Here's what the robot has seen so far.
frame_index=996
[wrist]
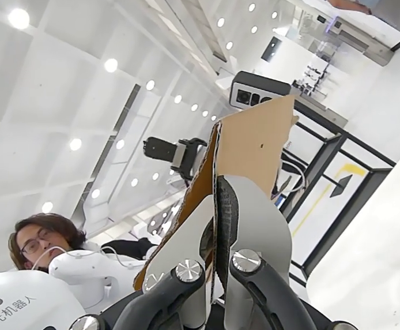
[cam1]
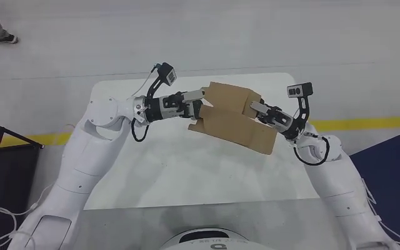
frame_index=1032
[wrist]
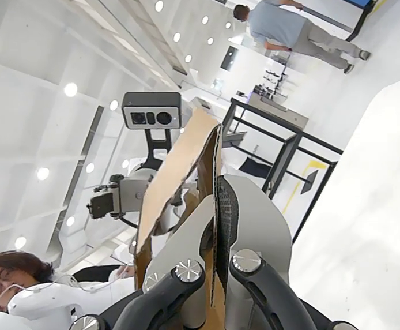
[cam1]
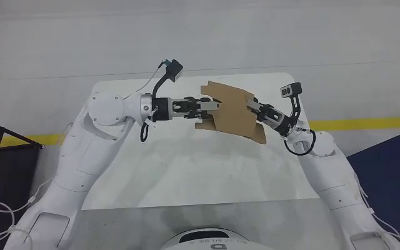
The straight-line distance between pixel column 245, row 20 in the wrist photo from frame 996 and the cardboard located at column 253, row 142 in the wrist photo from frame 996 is 6.23 meters.
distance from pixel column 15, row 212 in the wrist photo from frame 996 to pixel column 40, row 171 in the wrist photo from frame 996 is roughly 0.64 meters
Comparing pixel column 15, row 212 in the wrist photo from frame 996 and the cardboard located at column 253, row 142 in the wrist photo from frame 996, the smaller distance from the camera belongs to the cardboard located at column 253, row 142 in the wrist photo from frame 996.
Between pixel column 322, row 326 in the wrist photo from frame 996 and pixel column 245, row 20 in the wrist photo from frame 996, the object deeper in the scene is pixel column 245, row 20 in the wrist photo from frame 996.
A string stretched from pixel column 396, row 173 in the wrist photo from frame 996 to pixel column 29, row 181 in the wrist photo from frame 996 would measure 4.31 meters.
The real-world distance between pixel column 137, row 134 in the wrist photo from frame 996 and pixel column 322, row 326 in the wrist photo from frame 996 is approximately 5.34 meters.
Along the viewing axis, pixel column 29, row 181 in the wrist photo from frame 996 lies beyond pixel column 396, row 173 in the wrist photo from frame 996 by 3.27 meters.
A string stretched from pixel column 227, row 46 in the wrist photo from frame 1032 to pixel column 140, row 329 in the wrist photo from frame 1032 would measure 6.26 meters.
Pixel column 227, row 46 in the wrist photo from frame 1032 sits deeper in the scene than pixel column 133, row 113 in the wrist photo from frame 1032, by 5.48 meters.
